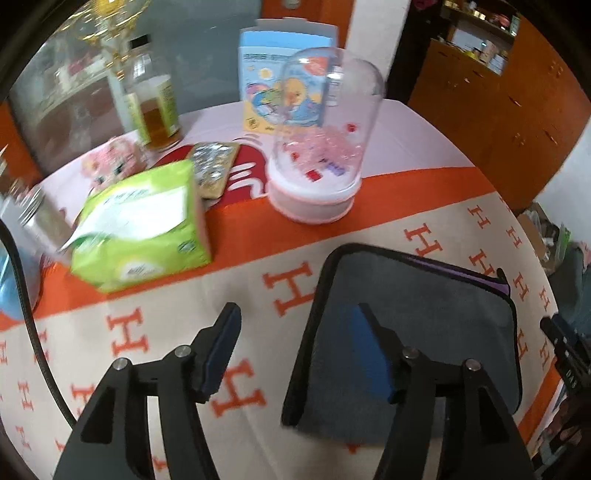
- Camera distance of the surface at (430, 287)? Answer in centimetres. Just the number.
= 21.2
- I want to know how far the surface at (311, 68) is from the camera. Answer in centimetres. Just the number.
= 12.8
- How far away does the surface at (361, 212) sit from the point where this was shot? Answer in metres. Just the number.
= 0.265
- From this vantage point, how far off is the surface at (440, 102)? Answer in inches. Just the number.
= 50.9
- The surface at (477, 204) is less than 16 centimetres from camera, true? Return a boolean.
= False
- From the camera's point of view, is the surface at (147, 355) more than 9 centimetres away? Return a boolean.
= True
